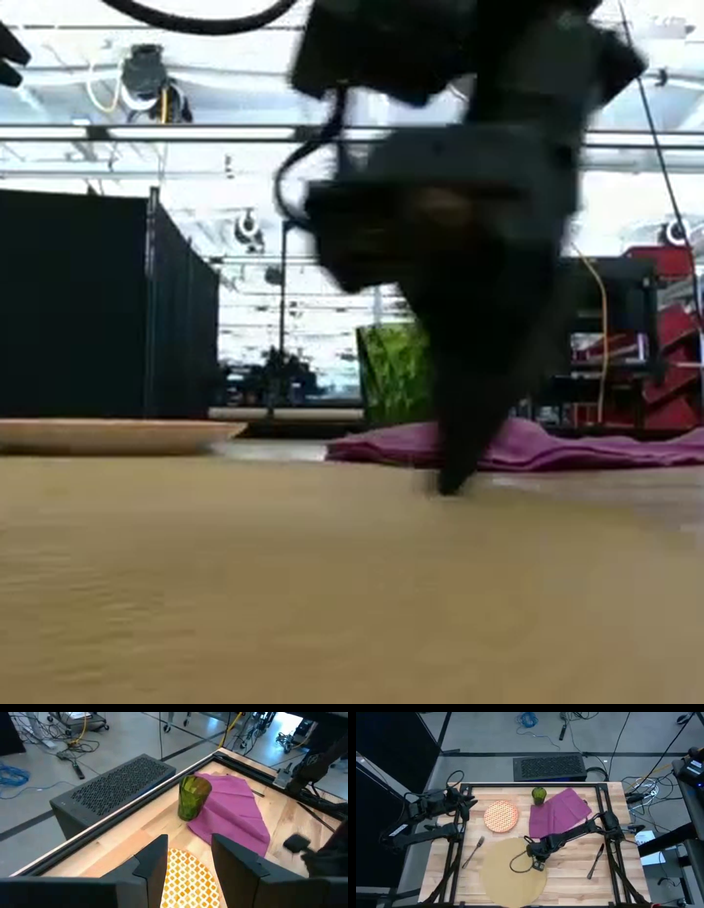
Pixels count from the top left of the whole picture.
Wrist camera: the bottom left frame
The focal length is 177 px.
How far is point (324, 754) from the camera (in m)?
0.548
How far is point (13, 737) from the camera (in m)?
1.765
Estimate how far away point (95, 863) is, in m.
0.394
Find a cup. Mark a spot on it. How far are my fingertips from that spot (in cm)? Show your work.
Where the fingertips would meet: pixel (191, 842), depth ≈ 11.0 cm
Cup: pixel (193, 797), depth ≈ 46.2 cm
Forward = object depth − fingertip depth = 46.2 − 11.0 = 35.2 cm
Right of the fingertips ≈ 3.8 cm
Down from the fingertips ≈ -5.6 cm
Distance = √(forward² + right² + down²) = √(35.2² + 3.8² + (-5.6)²) = 35.8 cm
